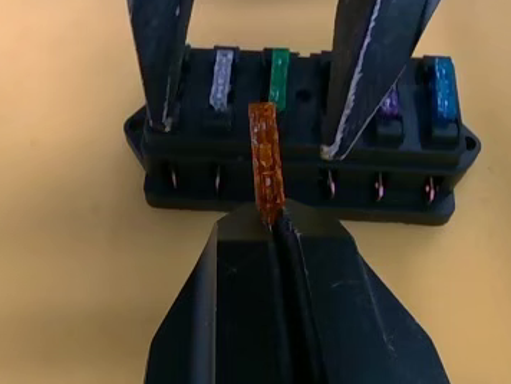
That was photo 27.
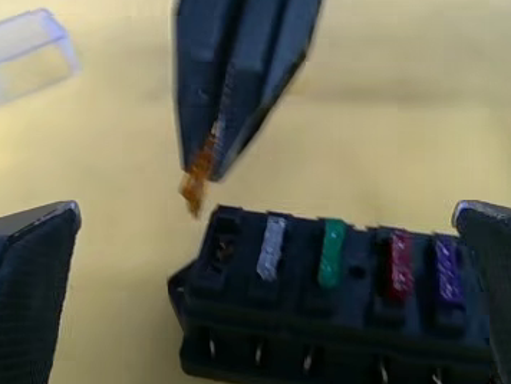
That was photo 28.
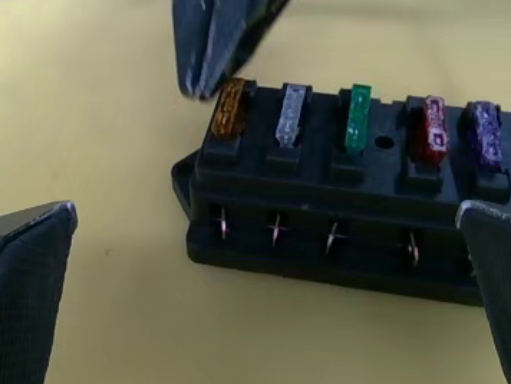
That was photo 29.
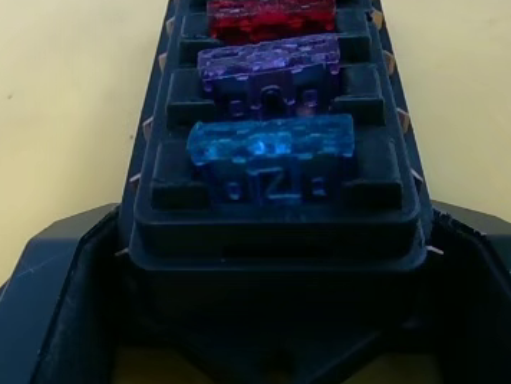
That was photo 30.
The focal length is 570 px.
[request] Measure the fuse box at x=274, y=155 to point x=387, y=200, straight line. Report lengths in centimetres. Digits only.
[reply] 1.5
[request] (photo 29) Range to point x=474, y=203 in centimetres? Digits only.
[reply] 10.4
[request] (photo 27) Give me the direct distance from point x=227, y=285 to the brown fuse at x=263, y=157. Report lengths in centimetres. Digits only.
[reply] 3.0
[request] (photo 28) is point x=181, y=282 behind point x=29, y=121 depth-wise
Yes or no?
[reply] No
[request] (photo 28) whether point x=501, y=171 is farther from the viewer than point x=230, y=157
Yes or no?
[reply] Yes
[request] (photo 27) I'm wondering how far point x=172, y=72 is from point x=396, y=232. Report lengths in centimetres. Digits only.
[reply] 9.8
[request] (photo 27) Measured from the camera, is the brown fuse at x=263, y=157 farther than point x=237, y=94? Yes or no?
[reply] No
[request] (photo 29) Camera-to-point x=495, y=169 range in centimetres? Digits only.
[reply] 13.4
